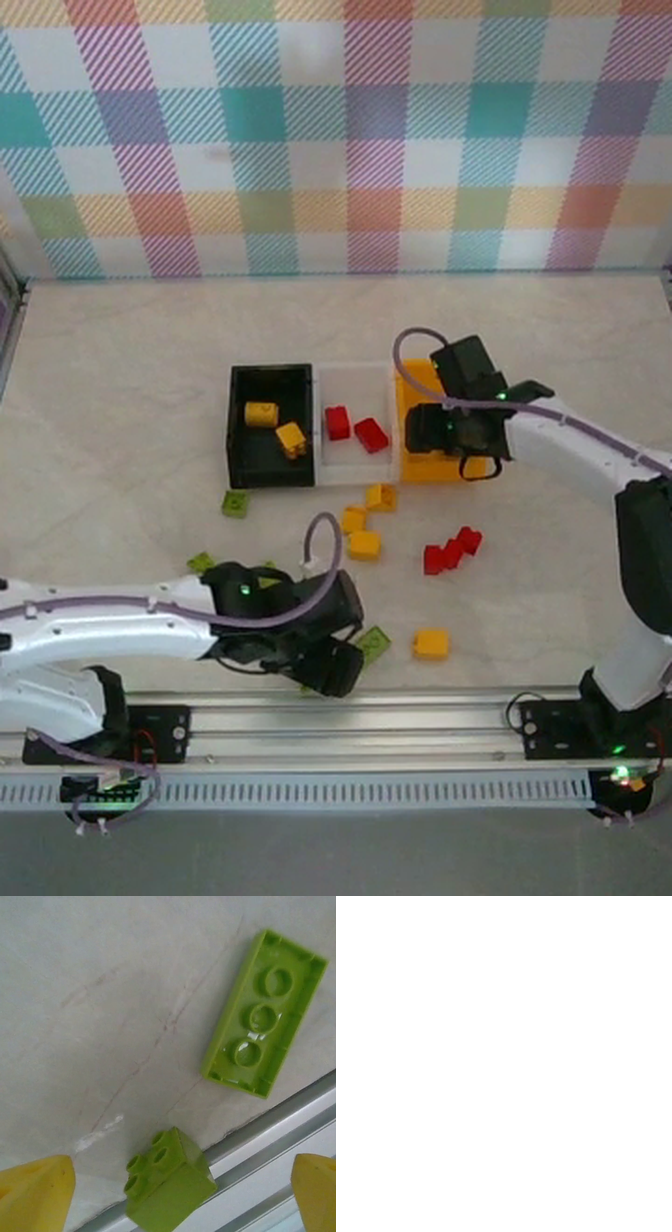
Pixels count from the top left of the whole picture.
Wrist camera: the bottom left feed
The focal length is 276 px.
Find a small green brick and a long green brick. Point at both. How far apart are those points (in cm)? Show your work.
Small green brick: at (168, 1183), depth: about 10.1 cm
Long green brick: at (266, 1014), depth: about 11.6 cm
Gap in the image plane: about 7.7 cm
Depth gap = 11.6 - 10.1 = 1.5 cm
Distance = sqrt(gap in the image plane^2 + depth gap^2) = sqrt(7.7^2 + 1.5^2) = 7.8 cm
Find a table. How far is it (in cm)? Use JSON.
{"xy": [66, 1001], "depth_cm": 10.9}
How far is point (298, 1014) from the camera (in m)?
0.117
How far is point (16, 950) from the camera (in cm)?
10.2
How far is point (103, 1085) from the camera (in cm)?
12.0
